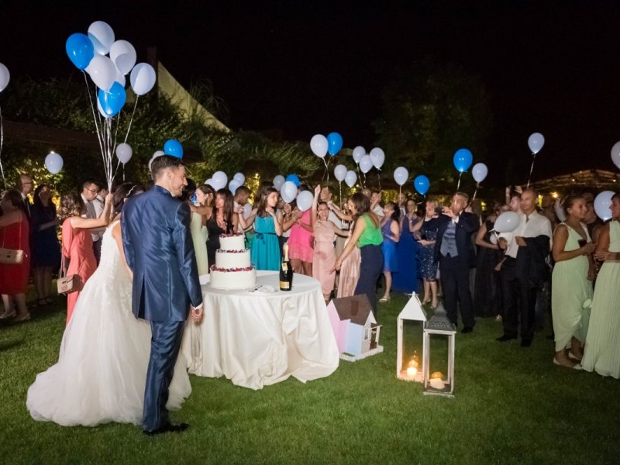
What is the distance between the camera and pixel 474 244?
7525mm

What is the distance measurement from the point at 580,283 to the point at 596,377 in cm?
92

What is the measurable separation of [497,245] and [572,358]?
1.91 m

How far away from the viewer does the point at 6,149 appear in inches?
356

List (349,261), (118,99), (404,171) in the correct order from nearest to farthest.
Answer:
(118,99) → (349,261) → (404,171)

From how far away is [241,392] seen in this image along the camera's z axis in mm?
4199

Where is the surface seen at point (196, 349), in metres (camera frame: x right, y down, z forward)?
(-1.09, 1.13, 4.66)

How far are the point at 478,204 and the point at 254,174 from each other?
7301 mm

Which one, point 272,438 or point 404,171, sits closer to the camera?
point 272,438

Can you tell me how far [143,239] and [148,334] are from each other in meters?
1.03

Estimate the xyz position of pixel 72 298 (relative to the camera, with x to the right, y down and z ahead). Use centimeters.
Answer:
(-233, 65, 474)

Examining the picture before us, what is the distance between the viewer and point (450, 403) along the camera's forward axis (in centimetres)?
410

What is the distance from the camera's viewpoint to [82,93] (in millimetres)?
11044

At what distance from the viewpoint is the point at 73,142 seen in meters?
9.42

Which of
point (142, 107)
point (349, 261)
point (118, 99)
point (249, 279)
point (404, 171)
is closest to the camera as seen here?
point (249, 279)

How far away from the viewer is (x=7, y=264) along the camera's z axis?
6439 millimetres

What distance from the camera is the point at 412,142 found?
29.6 metres

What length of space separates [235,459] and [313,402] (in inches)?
40.7

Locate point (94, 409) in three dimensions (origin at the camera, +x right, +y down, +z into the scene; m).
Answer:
(-1.57, 1.29, 3.52)

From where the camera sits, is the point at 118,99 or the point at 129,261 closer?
the point at 129,261

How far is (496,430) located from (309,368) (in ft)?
5.65

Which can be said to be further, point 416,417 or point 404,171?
point 404,171

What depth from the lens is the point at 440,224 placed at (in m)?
6.36
